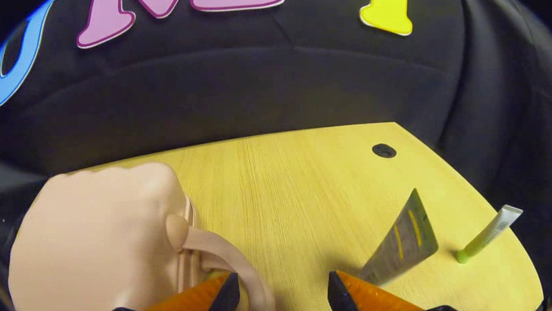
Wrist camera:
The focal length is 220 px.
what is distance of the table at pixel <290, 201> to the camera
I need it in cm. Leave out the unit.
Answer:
33.7
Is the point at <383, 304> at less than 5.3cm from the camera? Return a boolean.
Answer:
false
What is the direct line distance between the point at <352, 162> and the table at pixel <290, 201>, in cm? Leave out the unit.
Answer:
16.8
